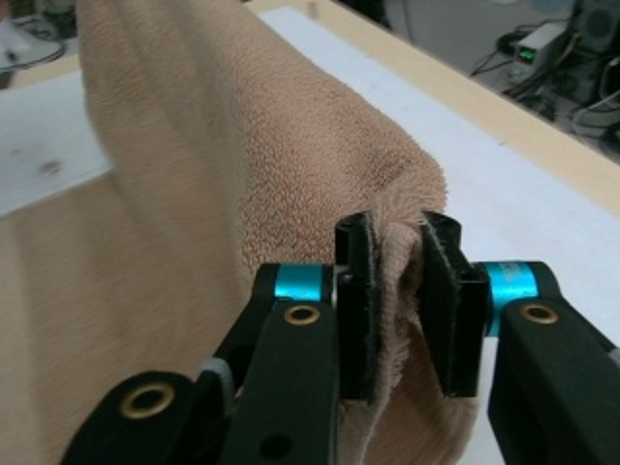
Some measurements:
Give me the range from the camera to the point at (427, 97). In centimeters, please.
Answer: The point at (427, 97) sits about 40.3cm away.
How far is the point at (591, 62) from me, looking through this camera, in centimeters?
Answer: The point at (591, 62) sits about 130.7cm away.
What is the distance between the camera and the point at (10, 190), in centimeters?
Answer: Approximately 38.5cm.
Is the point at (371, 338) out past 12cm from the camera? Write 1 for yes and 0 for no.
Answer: 0
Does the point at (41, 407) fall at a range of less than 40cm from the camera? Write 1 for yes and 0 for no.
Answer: 1
